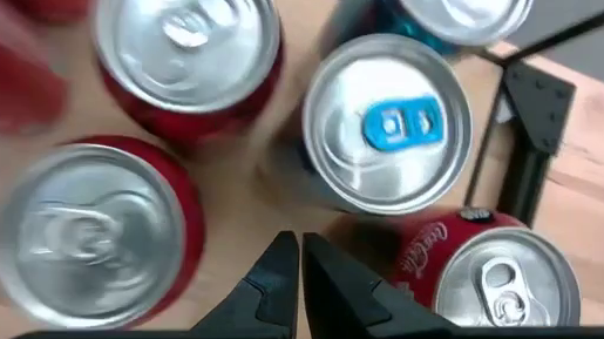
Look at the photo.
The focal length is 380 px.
**If I want to set a napkin beside the blue-topped can at column 371, row 149 on the side facing the Coca-Cola can at column 100, row 236, which side of the blue-topped can at column 371, row 149 is that in the image, left or right?**
left

**Which way does the Coca-Cola can at column 100, row 236 slide in the picture if it's pulled away from the red beverage can at column 191, row 39, left or right?**
left

**After rotating the image a quarter turn to the right, would the blue-topped can at column 371, row 149 sit below or above the red beverage can at column 191, row 39?**
below

**If paint floods the photo upward from the bottom, does the Coca-Cola can at column 100, row 236 stay clear of it longer than the blue-topped can at column 371, row 149?**
no

